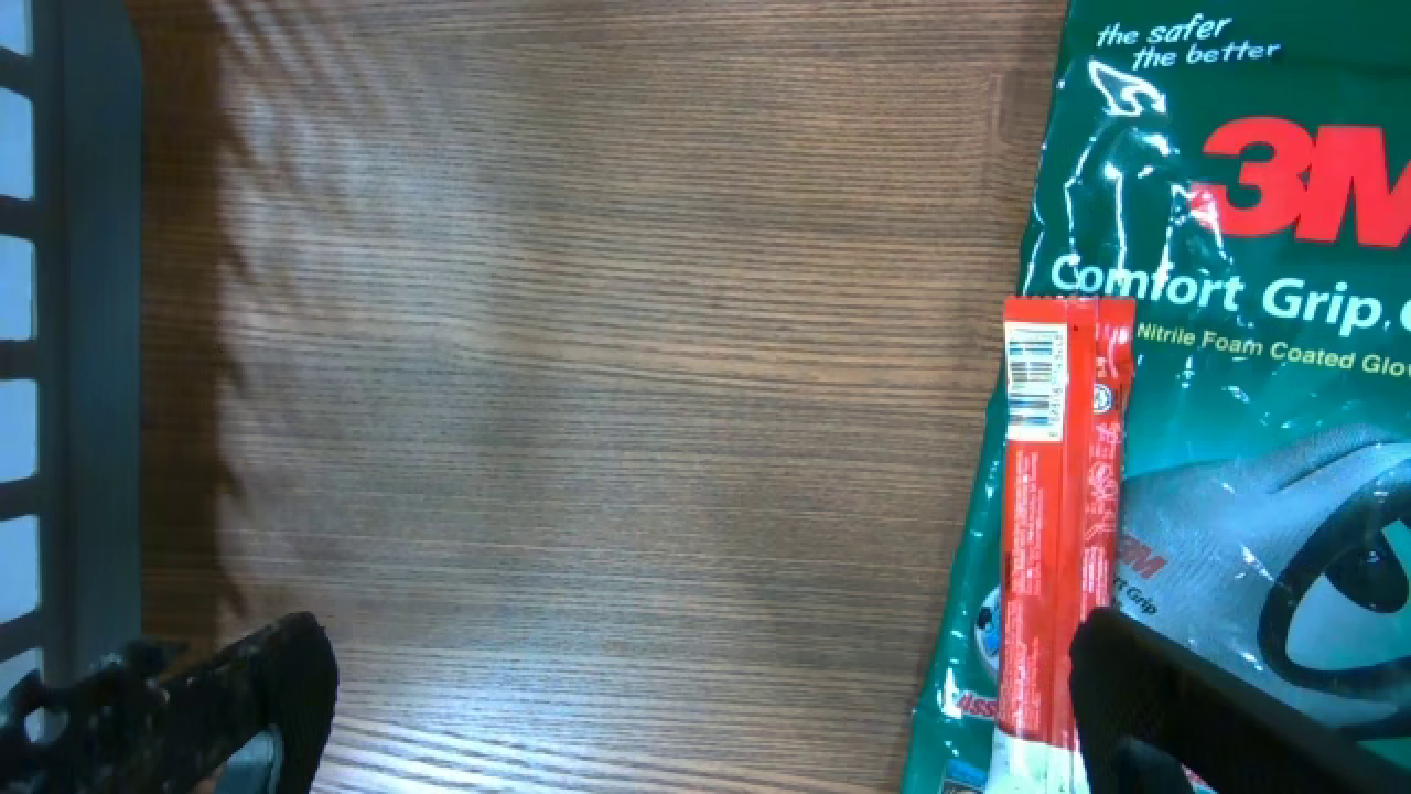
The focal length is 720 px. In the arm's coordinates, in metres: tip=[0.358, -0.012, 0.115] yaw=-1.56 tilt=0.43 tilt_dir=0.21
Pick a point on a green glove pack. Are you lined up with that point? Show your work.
Green glove pack: at (1222, 195)
Going straight down, the gripper lands at: (741, 495)
Offset right in the image ~ 0.124 m
Offset up in the image ~ 0.085 m
Image right, in the arm's axes = (cos(yaw), sin(yaw)) = (cos(-1.56), sin(-1.56)) = (0.011, -1.000)
Image up, in the arm's axes = (-sin(yaw), cos(yaw)) = (1.000, 0.011)
Move = offset right * image right + offset up * image up = 0.124 * (0.011, -1.000) + 0.085 * (1.000, 0.011) = (0.086, -0.123) m
New position = tip + move = (0.358, -0.012) + (0.086, -0.123) = (0.444, -0.135) m
Length of the move = sqrt(0.086**2 + (-0.123)**2) = 0.150 m
Lined up (within 0.02 m)? 0.150 >= 0.02, so no
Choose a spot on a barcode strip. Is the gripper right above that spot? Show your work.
Barcode strip: at (1037, 340)
Going straight down, the gripper lands at: (741, 495)
Offset right in the image ~ 0.081 m
Offset up in the image ~ 0.047 m
Image right, in the arm's axes = (cos(yaw), sin(yaw)) = (cos(-1.56), sin(-1.56)) = (0.011, -1.000)
Image up, in the arm's axes = (-sin(yaw), cos(yaw)) = (1.000, 0.011)
Move = offset right * image right + offset up * image up = 0.081 * (0.011, -1.000) + 0.047 * (1.000, 0.011) = (0.048, -0.080) m
New position = tip + move = (0.358, -0.012) + (0.048, -0.080) = (0.406, -0.092) m
Length of the move = sqrt(0.048**2 + (-0.080)**2) = 0.093 m
Lined up (within 0.02 m)? 0.093 >= 0.02, so no
